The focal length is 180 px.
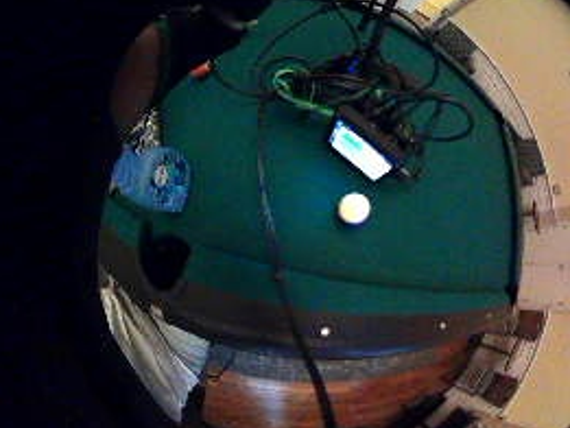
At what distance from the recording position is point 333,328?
21.8 centimetres

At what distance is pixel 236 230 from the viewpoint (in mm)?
276

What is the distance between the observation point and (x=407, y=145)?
7.65 inches

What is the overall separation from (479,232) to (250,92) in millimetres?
677

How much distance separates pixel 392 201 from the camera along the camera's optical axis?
0.286m

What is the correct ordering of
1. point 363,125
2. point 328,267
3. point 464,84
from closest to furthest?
point 363,125, point 328,267, point 464,84

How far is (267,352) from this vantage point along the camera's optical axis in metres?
0.215

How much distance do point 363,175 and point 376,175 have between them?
0.037 metres

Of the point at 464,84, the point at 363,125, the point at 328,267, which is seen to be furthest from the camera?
the point at 464,84

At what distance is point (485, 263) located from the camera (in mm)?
253

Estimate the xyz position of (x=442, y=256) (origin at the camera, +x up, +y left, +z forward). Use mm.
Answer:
(-96, -323, 265)

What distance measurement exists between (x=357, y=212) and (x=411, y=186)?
162mm

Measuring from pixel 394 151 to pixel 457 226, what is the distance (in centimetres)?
28.9

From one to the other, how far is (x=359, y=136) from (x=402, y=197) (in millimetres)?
166

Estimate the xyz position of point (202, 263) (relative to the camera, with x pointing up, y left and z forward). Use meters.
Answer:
(-0.067, 0.125, 0.242)

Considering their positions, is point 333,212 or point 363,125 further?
point 333,212

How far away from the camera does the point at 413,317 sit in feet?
0.700

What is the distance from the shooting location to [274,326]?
8.74 inches

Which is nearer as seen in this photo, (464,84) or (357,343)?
(357,343)

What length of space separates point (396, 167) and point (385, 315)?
232mm

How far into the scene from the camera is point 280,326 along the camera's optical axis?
221mm

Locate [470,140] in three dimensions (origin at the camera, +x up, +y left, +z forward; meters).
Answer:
(0.259, -0.574, 0.318)
